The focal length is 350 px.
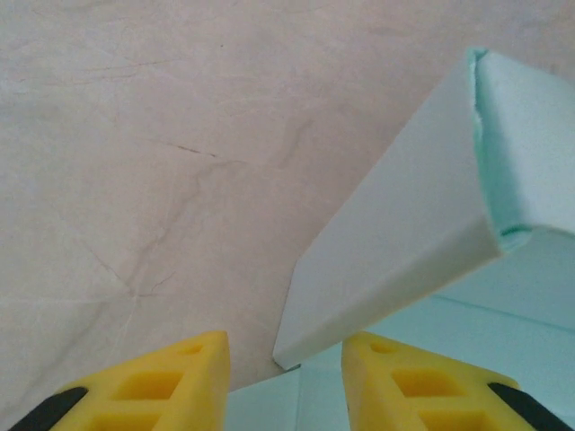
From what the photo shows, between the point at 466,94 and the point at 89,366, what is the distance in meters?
0.124

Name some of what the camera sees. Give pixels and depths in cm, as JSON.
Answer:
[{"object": "paper box", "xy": [404, 242], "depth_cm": 6.7}, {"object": "marbled desk", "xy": [136, 135], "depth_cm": 15.5}]

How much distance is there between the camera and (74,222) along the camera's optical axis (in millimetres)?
128

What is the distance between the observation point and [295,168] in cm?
17.1

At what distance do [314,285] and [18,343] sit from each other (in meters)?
0.092

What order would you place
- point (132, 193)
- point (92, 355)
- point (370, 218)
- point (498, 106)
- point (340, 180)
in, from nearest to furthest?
1. point (498, 106)
2. point (370, 218)
3. point (92, 355)
4. point (132, 193)
5. point (340, 180)

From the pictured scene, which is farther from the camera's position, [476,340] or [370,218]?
[476,340]

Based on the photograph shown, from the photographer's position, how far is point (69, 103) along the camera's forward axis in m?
0.154

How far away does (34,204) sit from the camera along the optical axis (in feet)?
0.418

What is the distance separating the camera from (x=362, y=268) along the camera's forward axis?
0.081 metres

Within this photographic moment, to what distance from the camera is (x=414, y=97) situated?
0.758 feet

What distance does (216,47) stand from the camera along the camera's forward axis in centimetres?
20.0

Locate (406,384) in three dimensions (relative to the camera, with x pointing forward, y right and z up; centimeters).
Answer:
(7.1, 2.5, -3.4)

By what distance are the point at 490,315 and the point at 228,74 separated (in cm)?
17.6

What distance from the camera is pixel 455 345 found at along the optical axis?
0.479ft

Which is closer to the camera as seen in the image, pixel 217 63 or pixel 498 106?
pixel 498 106

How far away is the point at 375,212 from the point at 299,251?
66mm

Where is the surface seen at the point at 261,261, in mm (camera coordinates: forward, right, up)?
(142, -8, -18)
